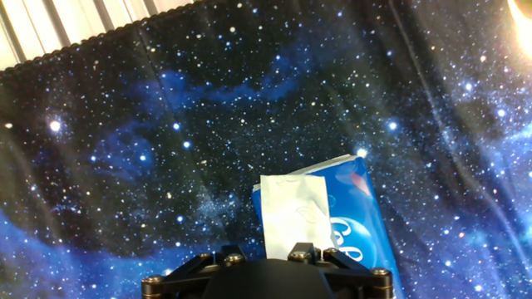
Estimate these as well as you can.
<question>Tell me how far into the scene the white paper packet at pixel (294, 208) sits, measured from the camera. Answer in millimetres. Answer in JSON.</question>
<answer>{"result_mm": 287}</answer>
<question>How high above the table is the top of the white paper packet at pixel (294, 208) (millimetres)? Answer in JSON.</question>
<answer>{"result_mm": 53}</answer>
